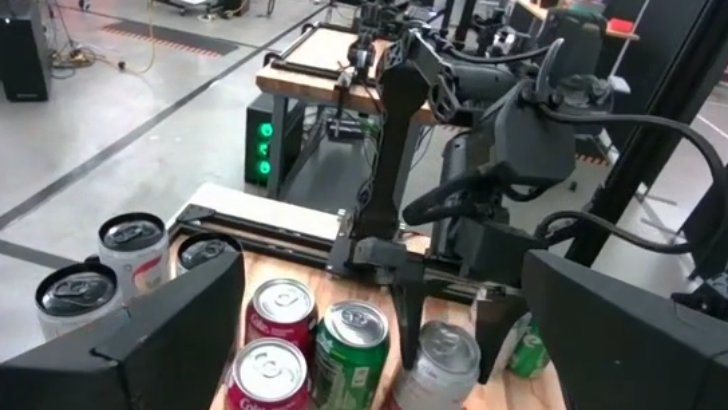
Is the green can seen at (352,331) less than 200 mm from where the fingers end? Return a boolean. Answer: false
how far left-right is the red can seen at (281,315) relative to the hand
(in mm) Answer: left 67 mm
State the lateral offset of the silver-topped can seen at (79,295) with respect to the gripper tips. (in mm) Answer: left 205 mm
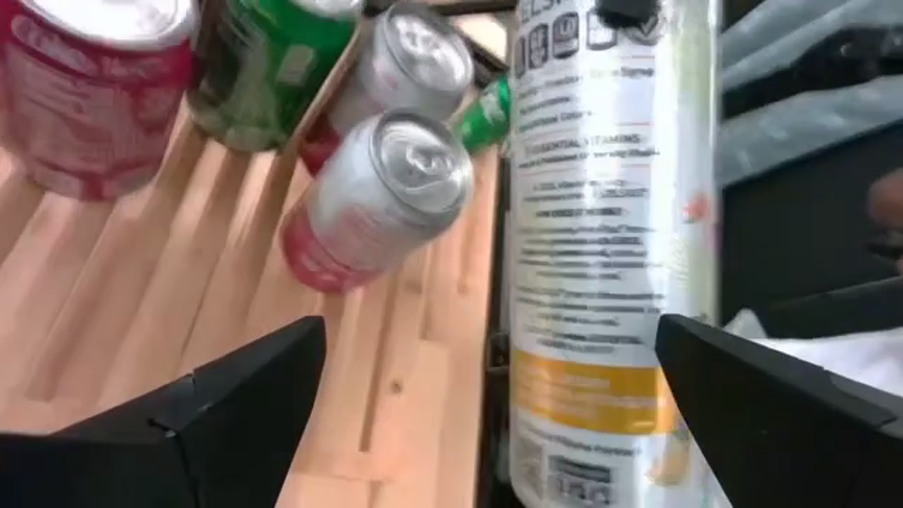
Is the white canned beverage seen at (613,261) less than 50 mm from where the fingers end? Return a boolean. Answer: true
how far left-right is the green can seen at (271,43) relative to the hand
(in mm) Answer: left 93 mm
